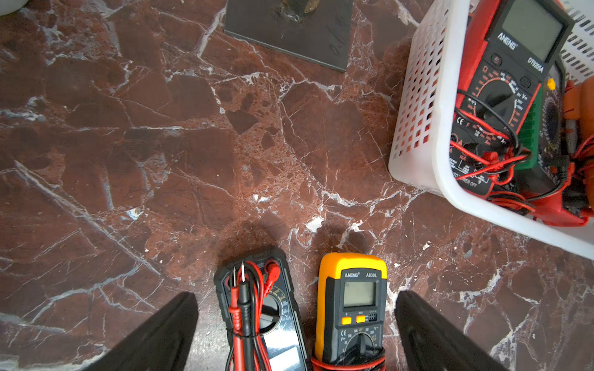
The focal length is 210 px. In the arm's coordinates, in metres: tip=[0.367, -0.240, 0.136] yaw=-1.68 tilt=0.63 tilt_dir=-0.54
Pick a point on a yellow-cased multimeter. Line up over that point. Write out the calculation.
Yellow-cased multimeter: pixel (353, 275)
Going straight down, the gripper lands at: (264, 255)
Error right in the image ~ 0.085 m
Error up in the image ~ -0.022 m
Image right, in the arm's axes = (cos(yaw), sin(yaw)) = (cos(-1.68), sin(-1.68)) = (-0.109, -0.994)
Image up, in the arm's axes = (-sin(yaw), cos(yaw)) = (0.994, -0.109)
Move = error right * image right + error up * image up = 0.085 * (-0.109, -0.994) + (-0.022) * (0.994, -0.109) = (-0.031, -0.082) m
Target = tip + move = (0.367, -0.240) + (-0.031, -0.082) = (0.336, -0.322) m
Distance to move = sqrt((-0.031)**2 + (-0.082)**2) = 0.088 m
Lined up already (within 0.02 m)? 0.088 >= 0.02, so no
